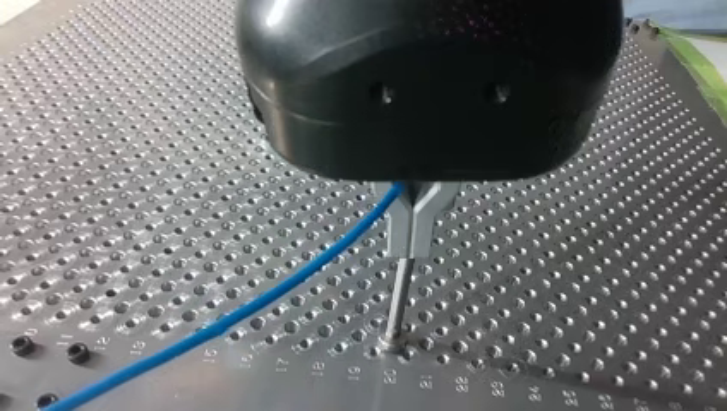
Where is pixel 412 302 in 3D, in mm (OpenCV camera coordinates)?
(28, 52, 333)

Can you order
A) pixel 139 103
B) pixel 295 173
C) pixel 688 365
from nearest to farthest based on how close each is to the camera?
pixel 688 365
pixel 295 173
pixel 139 103

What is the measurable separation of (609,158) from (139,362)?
16.69 inches

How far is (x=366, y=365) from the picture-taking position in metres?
0.293

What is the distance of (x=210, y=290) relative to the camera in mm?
323

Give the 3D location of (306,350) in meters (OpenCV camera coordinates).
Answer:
(-0.036, 0.073, 0.297)

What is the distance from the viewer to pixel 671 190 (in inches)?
17.82

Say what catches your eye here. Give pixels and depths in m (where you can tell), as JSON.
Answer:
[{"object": "blue cable", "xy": [261, 300]}, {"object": "thin post", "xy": [395, 303], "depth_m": 0.283}]

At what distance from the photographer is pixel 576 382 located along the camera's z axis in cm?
29.7

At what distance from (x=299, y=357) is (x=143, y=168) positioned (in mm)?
216

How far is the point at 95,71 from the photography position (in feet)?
1.705

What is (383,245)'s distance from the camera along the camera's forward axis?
1.205 ft

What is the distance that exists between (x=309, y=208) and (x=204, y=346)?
137mm

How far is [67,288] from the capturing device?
31.5cm

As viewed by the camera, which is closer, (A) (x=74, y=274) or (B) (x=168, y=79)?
(A) (x=74, y=274)

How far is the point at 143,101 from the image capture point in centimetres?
48.3

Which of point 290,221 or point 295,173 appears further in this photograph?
point 295,173

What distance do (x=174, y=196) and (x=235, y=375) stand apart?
165 mm
